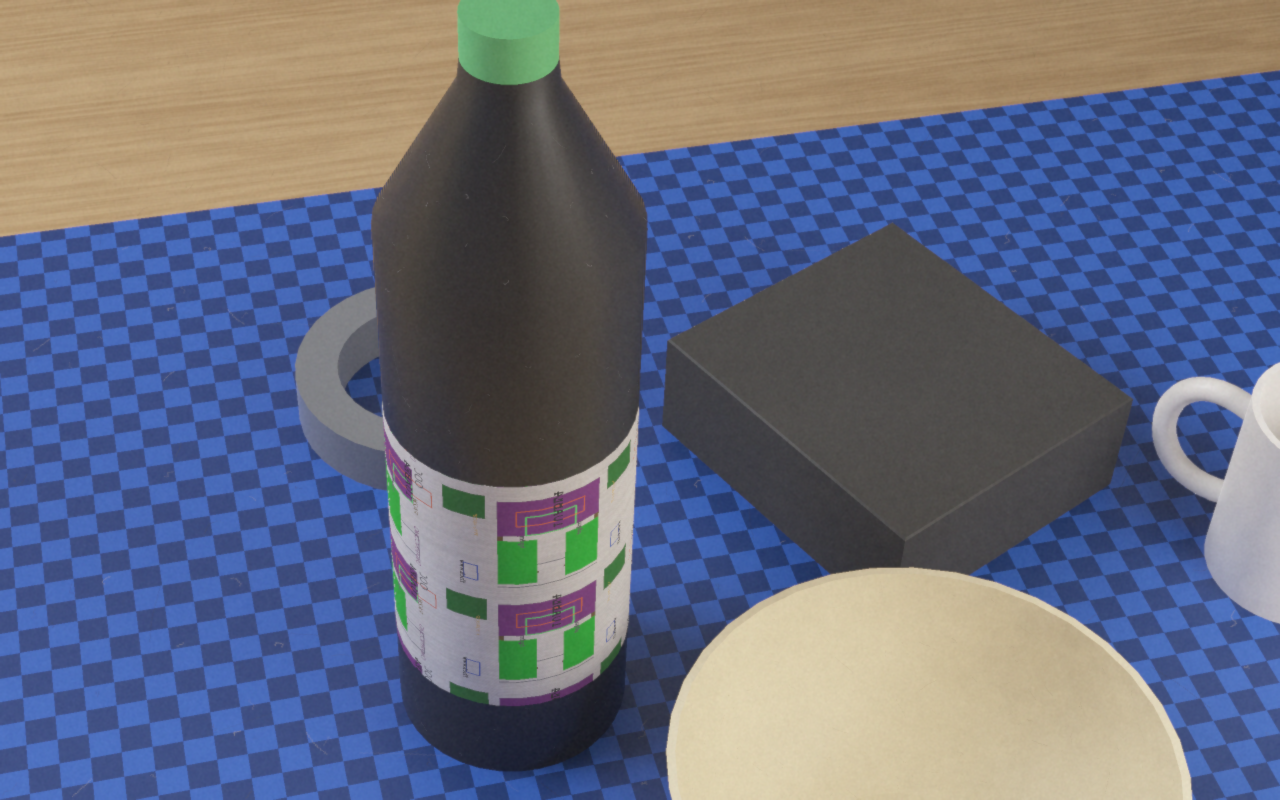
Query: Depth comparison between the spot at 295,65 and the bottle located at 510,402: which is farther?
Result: the spot at 295,65
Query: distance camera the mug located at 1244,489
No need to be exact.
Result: 86 cm
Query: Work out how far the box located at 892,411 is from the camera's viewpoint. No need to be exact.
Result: 89 cm
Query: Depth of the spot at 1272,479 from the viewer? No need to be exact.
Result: 84 cm
